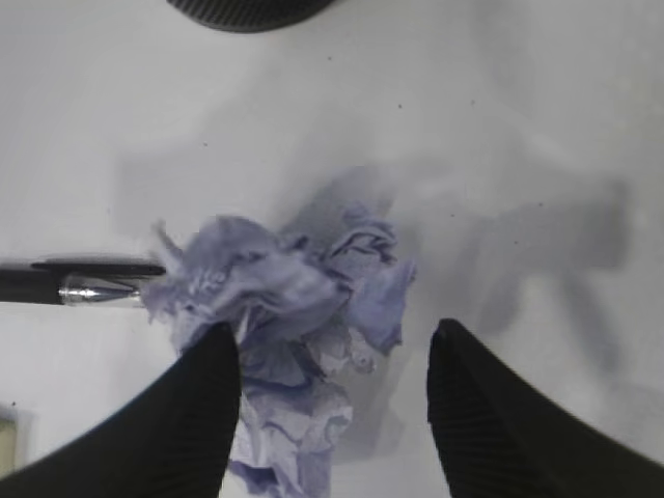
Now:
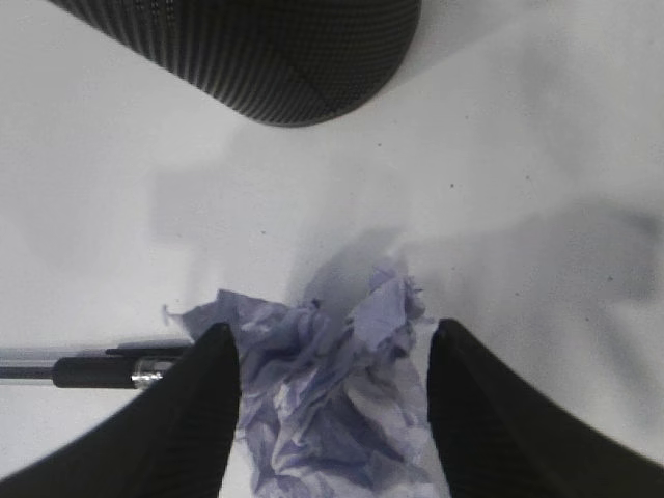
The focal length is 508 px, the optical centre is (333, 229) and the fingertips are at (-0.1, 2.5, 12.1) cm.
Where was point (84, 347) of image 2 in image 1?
[8, 260]
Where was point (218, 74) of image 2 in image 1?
out of view
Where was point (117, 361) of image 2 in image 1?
[43, 276]
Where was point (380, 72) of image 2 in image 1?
out of view
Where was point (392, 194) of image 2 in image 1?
[349, 115]
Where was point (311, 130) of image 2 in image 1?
[261, 38]
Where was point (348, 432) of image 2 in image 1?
[293, 357]
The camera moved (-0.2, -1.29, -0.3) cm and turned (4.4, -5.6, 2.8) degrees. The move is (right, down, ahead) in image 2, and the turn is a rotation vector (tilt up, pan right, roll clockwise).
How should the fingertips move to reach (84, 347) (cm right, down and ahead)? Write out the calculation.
Same point in image 1: (8, 260)
Lens distortion: small
Corrected for the turn = (8, 260) rotated by (-4.4, 5.6, -2.8) degrees = (74, 311)
Shift in y = 311 - 347 = -36 px
Pixels from centre = 311 - 229 = 82 px
Depth = (focal length × move down - pixels from centre × move ahead) / shift = (508 × (-1.29) - 82 × (-0.3)) / (-36) = (-655.32 - (-24.6)) / (-36) = -630.72 / (-36) = 17.5 cm
Right of the camera = (x - centre x) × depth / focal length = (84 - 333) × 17.5 / 508 = -8.6 cm
Down from the camera = (y - centre y) × depth / focal length = (347 - 229) × 17.5 / 508 = 4.1 cm
From the fingertips = (right, down, depth) - fingertips = (-8.6, 4.1, 17.5) - (-0.1, 2.5, 12.1) = (-8.5, 1.6, 5.4) cm
Between the fingers? no
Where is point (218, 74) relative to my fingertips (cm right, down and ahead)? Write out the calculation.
Same point in image 1: out of view, so can't triangulate
Depth ≈ 11.1 cm
Right of the camera = (x - centre x) × depth / focal length = (218 - 333) × 11.1 / 508 = -2.5 cm
Down from the camera = (y - centre y) × depth / focal length = (74 - 229) × 11.1 / 508 = -3.4 cm
From the fingertips = (right, down, depth) - fingertips = (-2.5, -3.4, 11.1) - (-0.1, 2.5, 12.1) = (-2.4, -5.9, -1.0) cm
Between the fingers? no
